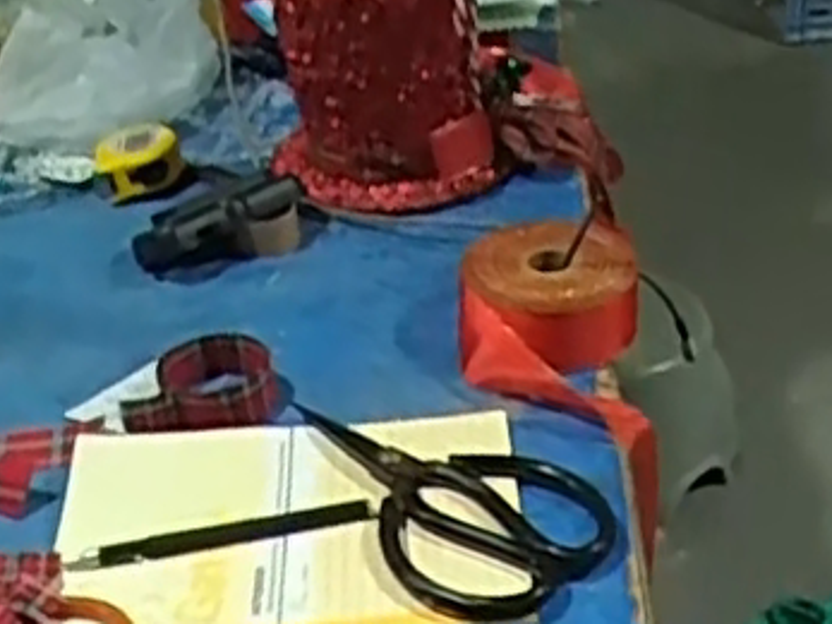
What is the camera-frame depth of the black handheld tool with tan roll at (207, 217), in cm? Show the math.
Edge pixels: (132, 238), (298, 209)
Physical size across the line of sight ≈ 10.5 cm
Size in pixels = sqrt((298 - 132)^2 + (238 - 209)^2) = 169 px
Focal length ≈ 1370 px
Distance from the camera = focal length * physical size / size in pixels = 1370 * 10.5 / 169 = 85.1 cm
